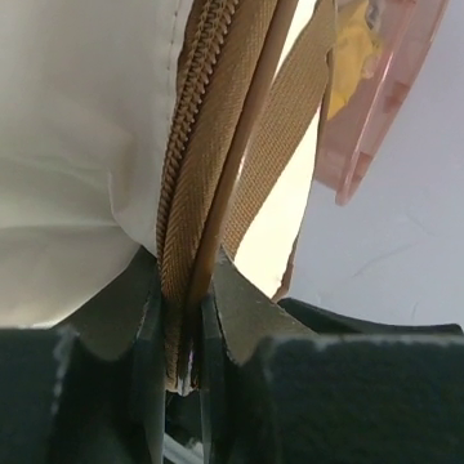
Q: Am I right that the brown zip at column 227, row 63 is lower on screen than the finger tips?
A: No.
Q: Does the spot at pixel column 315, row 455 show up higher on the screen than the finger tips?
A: No.
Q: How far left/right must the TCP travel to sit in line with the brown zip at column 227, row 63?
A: 1 cm right.
